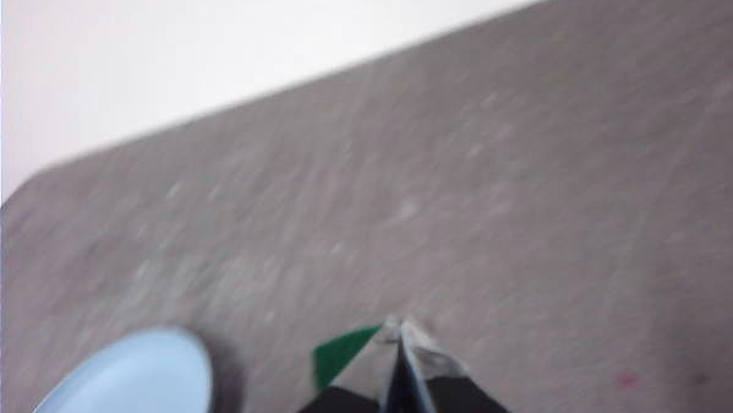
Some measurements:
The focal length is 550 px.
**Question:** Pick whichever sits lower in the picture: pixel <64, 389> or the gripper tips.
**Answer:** pixel <64, 389>

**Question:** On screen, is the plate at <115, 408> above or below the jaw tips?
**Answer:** below

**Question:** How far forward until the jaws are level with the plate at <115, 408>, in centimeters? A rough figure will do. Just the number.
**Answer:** 26

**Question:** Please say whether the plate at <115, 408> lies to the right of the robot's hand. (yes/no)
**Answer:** no

